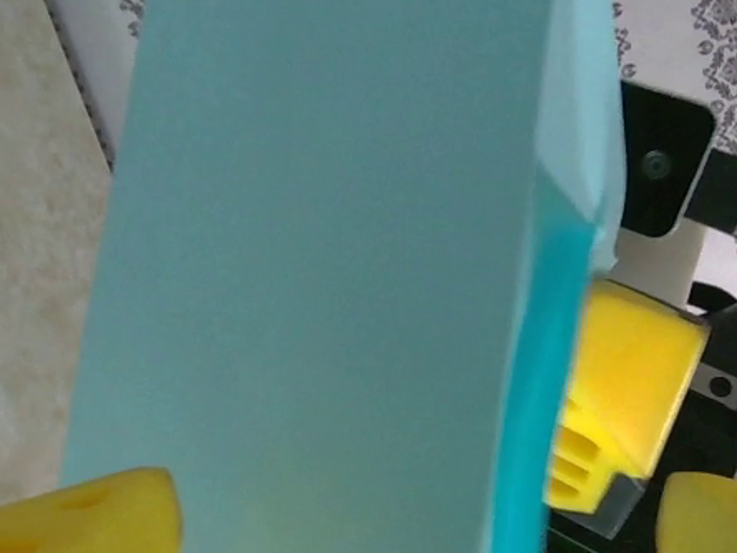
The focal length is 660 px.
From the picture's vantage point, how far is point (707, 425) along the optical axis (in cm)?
17.5

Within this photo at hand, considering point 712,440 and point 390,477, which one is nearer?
point 390,477

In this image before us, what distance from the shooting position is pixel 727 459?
0.167 meters

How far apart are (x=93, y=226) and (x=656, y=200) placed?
48.9 centimetres

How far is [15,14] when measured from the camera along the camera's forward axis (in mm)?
537

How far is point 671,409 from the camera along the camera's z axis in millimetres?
119

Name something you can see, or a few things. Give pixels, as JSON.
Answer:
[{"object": "sheet", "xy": [344, 193]}]

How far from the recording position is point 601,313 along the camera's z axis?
0.120 meters

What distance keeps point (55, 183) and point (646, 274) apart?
472 millimetres

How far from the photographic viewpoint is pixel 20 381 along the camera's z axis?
423mm

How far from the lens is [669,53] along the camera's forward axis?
0.611 metres

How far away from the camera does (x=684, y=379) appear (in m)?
0.119

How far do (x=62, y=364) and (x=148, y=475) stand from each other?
0.420 metres

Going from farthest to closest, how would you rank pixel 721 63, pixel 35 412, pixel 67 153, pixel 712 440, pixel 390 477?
pixel 721 63 → pixel 67 153 → pixel 35 412 → pixel 712 440 → pixel 390 477

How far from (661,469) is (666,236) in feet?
0.220

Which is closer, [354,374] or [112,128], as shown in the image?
[354,374]

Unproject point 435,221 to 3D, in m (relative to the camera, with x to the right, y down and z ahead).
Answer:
(0.011, -0.008, 0.101)

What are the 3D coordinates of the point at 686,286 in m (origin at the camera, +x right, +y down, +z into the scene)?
(0.097, 0.003, 0.192)
